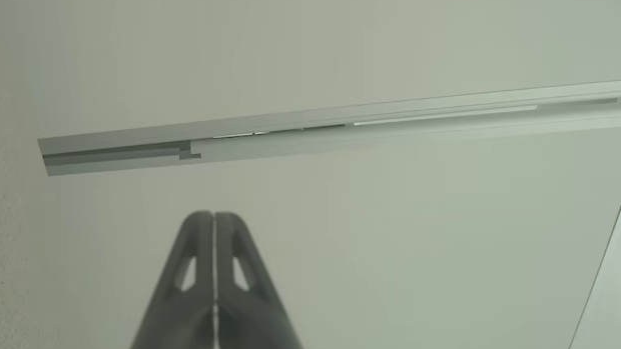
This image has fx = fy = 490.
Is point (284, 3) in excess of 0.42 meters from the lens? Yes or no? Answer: Yes
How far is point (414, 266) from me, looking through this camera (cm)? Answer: 94.0 centimeters
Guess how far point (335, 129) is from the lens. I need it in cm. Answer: 80.6 centimeters
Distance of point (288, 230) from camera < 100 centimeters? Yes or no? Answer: Yes
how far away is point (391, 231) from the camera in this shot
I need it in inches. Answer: 35.4 inches
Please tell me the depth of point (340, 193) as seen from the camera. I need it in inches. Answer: 33.4 inches
